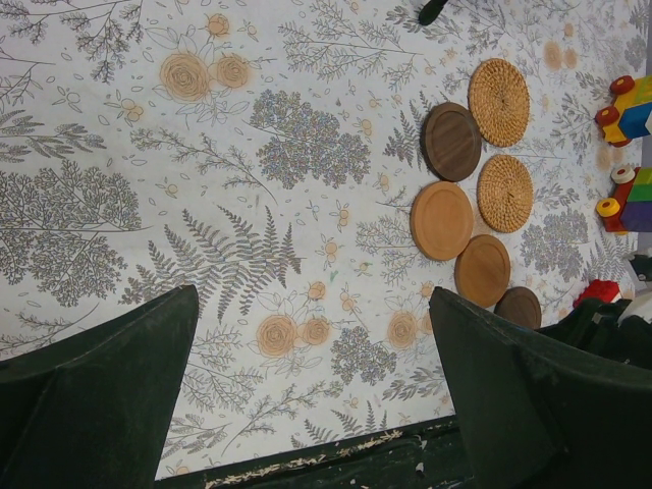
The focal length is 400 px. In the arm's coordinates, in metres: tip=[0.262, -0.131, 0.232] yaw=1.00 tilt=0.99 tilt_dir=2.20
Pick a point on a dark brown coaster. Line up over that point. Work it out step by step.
Dark brown coaster: at (451, 140)
Going straight down, the gripper lands at: (195, 272)
Gap right in the picture ≈ 0.279 m
Gap up in the picture ≈ 0.147 m
Picture right, in the arm's axes = (cos(yaw), sin(yaw)) = (cos(1.00), sin(1.00)) = (0.540, 0.841)
Picture up, in the arm's axes = (-sin(yaw), cos(yaw)) = (-0.841, 0.540)
Move = gap right × picture right + gap up × picture up = 0.279 × (0.540, 0.841) + 0.147 × (-0.841, 0.540) = (0.027, 0.314) m
New position = tip + move = (0.262, -0.131) + (0.027, 0.314) = (0.289, 0.183) m
Distance to move = √(0.027² + 0.314²) = 0.315 m
Lined up before moving (within 0.02 m)? 0.315 ≥ 0.02, so no
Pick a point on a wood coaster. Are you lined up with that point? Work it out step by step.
Wood coaster: at (442, 213)
Going straight down, the gripper lands at: (195, 272)
Gap right in the picture ≈ 0.268 m
Gap up in the picture ≈ 0.063 m
Picture right, in the arm's axes = (cos(yaw), sin(yaw)) = (cos(1.00), sin(1.00)) = (0.540, 0.841)
Picture up, in the arm's axes = (-sin(yaw), cos(yaw)) = (-0.841, 0.540)
Move = gap right × picture right + gap up × picture up = 0.268 × (0.540, 0.841) + 0.063 × (-0.841, 0.540) = (0.092, 0.259) m
New position = tip + move = (0.262, -0.131) + (0.092, 0.259) = (0.354, 0.128) m
Distance to move = √(0.092² + 0.259²) = 0.275 m
Lined up (within 0.02 m)? 0.275 ≥ 0.02, so no
